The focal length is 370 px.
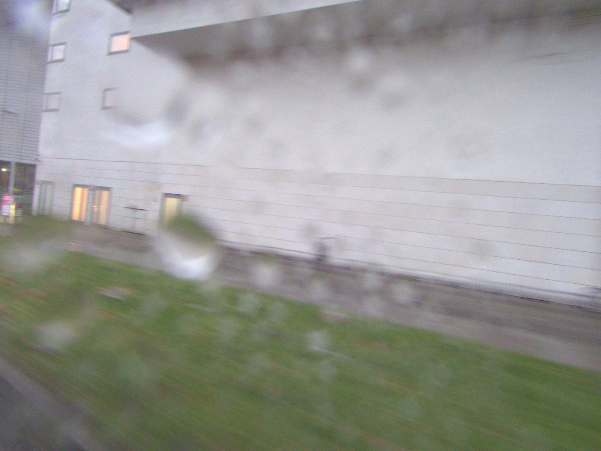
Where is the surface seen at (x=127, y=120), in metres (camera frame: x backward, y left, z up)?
(-20.41, 9.19, 5.36)

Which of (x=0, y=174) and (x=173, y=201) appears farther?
(x=0, y=174)

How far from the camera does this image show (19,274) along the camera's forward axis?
21.0ft

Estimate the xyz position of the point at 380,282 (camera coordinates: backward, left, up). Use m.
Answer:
(-11.05, -2.42, -1.67)

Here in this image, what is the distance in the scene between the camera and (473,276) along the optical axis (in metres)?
11.7

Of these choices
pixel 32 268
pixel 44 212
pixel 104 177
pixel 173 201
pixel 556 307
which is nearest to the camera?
pixel 32 268

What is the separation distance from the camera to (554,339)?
20.7 feet

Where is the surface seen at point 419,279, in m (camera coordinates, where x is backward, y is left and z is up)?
(-12.11, -3.98, -1.75)

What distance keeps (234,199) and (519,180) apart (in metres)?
11.1

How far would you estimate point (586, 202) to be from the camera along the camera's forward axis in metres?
10.4

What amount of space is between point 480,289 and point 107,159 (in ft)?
64.4

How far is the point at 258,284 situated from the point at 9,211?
13751 mm

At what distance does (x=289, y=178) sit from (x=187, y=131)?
20.5 ft

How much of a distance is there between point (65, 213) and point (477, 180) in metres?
22.3

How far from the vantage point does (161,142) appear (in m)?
19.0

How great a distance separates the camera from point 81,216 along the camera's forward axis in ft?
71.9

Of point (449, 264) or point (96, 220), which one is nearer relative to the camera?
point (449, 264)

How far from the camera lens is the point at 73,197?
2231cm

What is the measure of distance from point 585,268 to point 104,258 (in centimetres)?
1292

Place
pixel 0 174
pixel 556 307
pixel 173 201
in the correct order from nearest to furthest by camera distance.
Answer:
pixel 556 307 → pixel 173 201 → pixel 0 174

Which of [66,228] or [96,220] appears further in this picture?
[96,220]

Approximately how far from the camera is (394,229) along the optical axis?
13049mm

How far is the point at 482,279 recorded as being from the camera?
1158 centimetres
